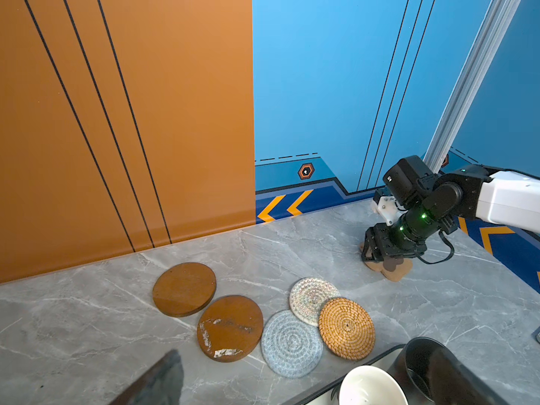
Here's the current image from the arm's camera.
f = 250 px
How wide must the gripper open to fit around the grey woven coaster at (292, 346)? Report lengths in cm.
about 10.5 cm
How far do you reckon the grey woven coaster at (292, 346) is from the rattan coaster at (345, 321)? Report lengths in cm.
about 10.5 cm
